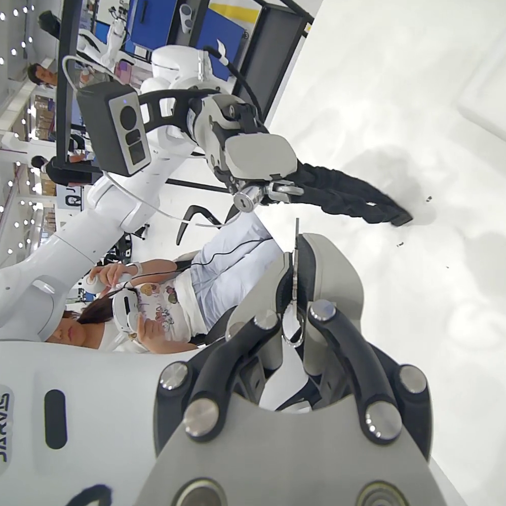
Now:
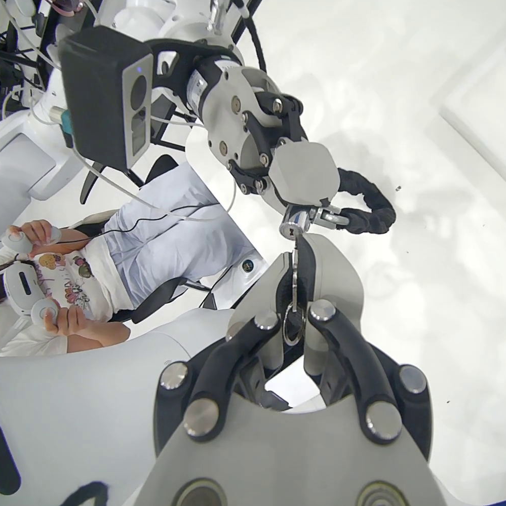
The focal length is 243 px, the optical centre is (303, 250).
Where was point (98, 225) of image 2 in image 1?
[188, 262]
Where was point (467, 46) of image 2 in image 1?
[480, 42]
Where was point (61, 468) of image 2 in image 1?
[101, 444]
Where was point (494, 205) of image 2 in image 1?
out of view
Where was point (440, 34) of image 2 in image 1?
[451, 40]
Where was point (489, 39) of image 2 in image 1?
[502, 29]
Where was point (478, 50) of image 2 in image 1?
[493, 43]
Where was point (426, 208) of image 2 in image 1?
[462, 215]
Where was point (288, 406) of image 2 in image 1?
hidden
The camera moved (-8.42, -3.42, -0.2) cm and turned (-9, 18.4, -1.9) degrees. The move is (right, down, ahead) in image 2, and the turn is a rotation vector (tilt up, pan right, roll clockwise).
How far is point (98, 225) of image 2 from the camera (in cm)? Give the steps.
In image 1: (188, 262)
Lens distortion: too large to triangulate
Estimated depth ≈ 90.9 cm
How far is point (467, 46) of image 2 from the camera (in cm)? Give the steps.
In image 1: (480, 42)
Lens distortion: too large to triangulate
Estimated depth ≈ 32.6 cm
